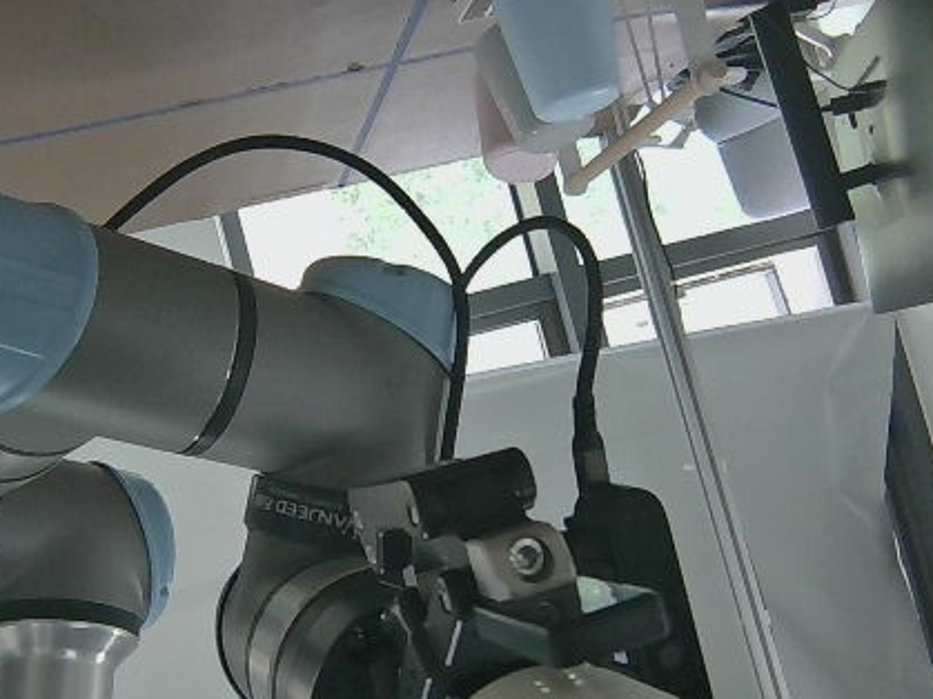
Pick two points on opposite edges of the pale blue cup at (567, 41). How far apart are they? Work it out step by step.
Real span ≈ 6.4 cm
Edge pixels: (513, 55), (613, 30)
Span in pixels = √((613 − 513)² + (55 − 30)²) = 103 px
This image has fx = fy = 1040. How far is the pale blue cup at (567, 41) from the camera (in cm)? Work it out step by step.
Distance from the camera = focal length × real span / span in pixels = 1040 × 6.4 / 103 = 64.6 cm
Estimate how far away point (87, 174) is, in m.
1.045
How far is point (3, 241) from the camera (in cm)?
34.5
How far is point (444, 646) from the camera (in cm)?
24.0
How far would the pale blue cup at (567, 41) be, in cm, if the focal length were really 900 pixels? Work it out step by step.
Distance from the camera = focal length × real span / span in pixels = 900 × 6.4 / 103 = 55.9 cm
